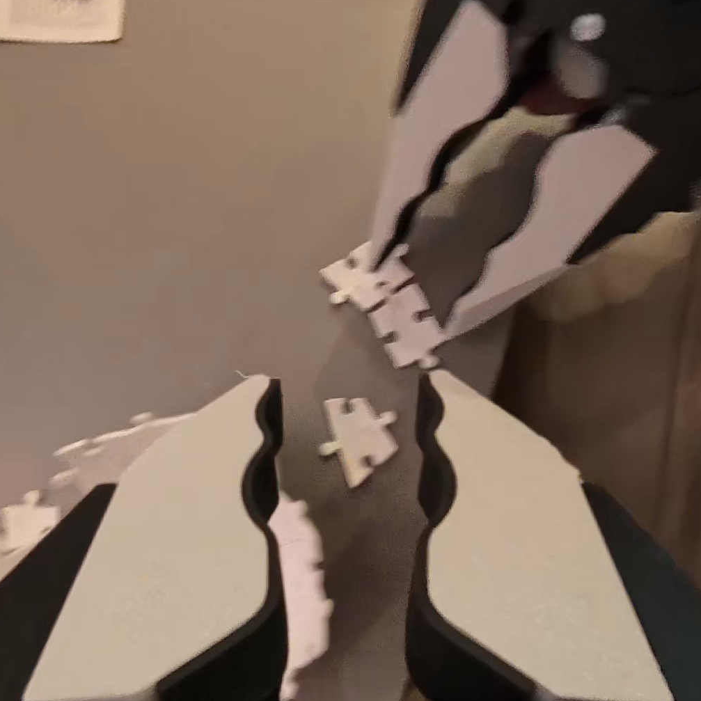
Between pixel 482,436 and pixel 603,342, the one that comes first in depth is pixel 482,436.
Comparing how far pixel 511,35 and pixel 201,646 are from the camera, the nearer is pixel 201,646.
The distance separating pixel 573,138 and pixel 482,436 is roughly 118 mm.
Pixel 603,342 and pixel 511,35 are 172 mm apart.
